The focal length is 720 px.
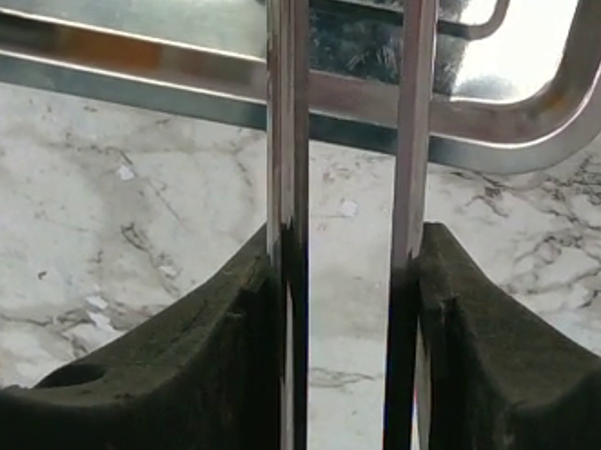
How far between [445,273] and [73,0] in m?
0.175

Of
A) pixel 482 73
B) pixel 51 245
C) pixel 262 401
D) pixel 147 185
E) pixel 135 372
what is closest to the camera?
pixel 135 372

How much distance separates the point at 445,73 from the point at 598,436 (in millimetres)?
202

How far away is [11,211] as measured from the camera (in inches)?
11.36

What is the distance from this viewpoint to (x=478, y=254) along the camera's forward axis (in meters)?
0.267

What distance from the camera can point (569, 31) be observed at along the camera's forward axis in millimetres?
210

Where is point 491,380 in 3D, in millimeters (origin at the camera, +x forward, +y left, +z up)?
(68, -18, -15)

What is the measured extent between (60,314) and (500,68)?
209 millimetres

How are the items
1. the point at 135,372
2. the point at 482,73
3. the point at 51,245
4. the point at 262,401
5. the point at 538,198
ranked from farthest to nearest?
1. the point at 51,245
2. the point at 538,198
3. the point at 482,73
4. the point at 262,401
5. the point at 135,372

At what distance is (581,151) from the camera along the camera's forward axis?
235mm

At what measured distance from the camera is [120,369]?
0.256ft

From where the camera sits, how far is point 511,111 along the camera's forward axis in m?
0.227

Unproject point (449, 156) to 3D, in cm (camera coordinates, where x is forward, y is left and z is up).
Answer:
(23.3, -4.9, 2.3)

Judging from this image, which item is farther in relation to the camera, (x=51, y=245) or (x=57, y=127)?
(x=51, y=245)

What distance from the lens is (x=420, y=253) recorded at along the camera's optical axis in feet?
0.400

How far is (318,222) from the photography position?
0.883 ft

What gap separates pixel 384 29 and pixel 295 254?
0.114 metres

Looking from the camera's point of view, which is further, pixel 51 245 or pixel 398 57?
pixel 51 245

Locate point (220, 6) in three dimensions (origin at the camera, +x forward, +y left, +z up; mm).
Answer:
(225, 25, 69)

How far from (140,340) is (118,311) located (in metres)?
0.230

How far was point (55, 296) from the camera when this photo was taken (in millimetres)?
312

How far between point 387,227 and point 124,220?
0.100m

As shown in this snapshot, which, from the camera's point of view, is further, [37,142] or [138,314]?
[138,314]
